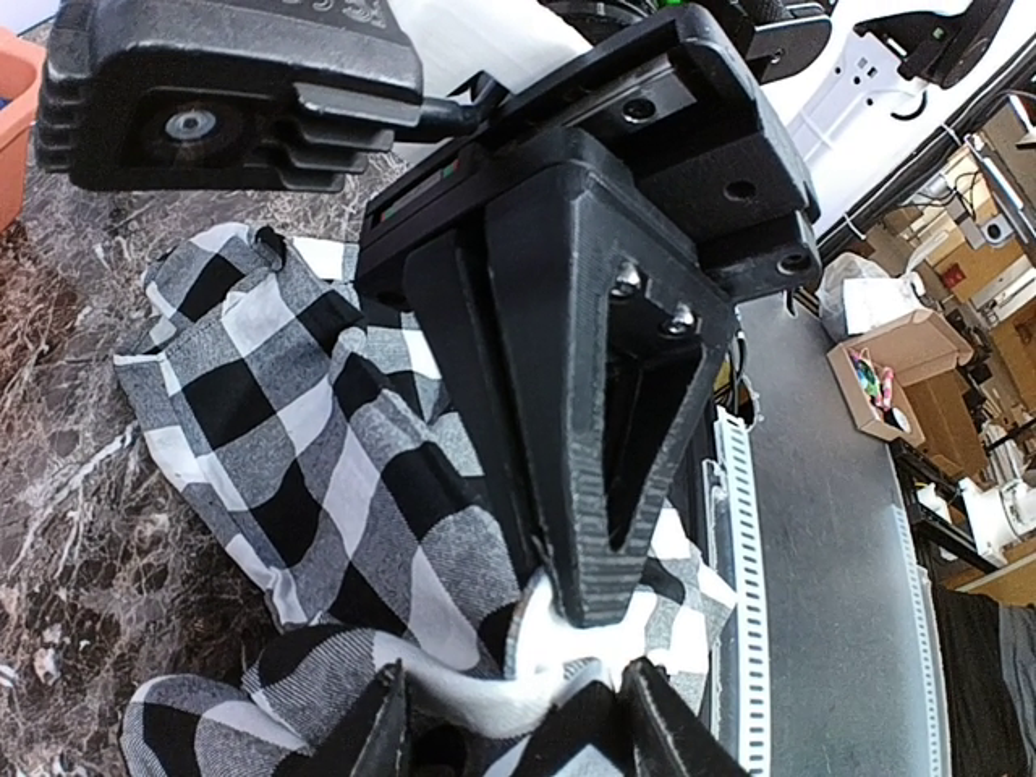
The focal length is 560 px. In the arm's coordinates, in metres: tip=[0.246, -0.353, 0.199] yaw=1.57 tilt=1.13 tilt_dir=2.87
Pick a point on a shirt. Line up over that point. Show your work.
Shirt: at (275, 421)
Spot straight below the gripper: (517, 685)
Gap right in the image ≈ -0.049 m
Gap up in the image ≈ 0.127 m
Image right, in the arm's axes = (cos(yaw), sin(yaw)) = (cos(1.57), sin(1.57)) = (0.001, 1.000)
Image up, in the arm's axes = (-sin(yaw), cos(yaw)) = (-1.000, 0.001)
Move = gap right × image right + gap up × image up = -0.049 × (0.001, 1.000) + 0.127 × (-1.000, 0.001) = (-0.127, -0.049) m
New position = tip + move = (0.246, -0.353) + (-0.127, -0.049) = (0.119, -0.402) m
Length of the move = √((-0.127)² + (-0.049)²) = 0.136 m
Lined up to begin with (within 0.02 m)? 0.136 ≥ 0.02, so no
